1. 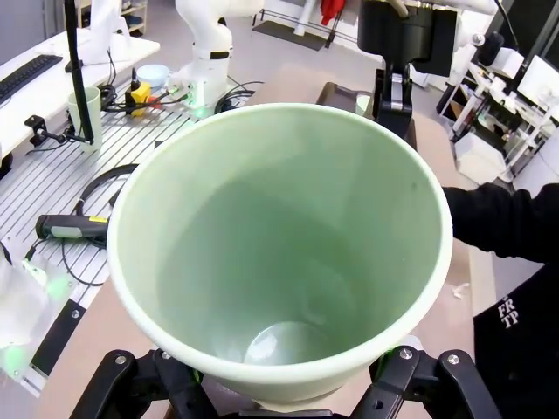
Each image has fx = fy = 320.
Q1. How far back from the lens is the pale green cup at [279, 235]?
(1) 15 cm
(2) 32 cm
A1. 1

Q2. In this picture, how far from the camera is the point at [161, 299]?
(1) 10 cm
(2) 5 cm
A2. 1

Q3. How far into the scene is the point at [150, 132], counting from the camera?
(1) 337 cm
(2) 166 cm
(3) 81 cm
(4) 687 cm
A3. 3

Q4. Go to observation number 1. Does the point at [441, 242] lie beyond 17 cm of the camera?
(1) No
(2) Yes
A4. 1

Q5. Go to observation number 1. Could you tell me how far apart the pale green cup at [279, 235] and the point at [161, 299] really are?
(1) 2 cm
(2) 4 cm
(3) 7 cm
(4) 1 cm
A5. 3

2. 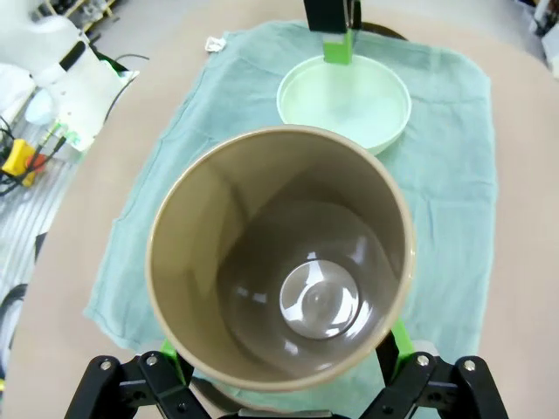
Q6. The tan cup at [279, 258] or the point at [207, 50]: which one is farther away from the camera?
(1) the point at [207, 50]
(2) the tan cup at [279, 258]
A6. 1

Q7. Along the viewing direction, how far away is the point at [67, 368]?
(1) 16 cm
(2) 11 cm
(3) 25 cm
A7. 3

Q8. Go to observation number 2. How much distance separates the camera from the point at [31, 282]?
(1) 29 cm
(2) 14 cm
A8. 1

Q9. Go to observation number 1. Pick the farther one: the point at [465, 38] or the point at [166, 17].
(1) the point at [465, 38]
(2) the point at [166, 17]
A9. 2

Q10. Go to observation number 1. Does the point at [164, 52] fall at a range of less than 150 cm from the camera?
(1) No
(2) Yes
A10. 1

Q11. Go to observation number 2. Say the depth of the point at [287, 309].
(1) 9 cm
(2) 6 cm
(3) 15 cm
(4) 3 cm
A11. 3

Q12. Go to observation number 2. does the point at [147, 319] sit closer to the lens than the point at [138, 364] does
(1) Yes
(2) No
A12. 2

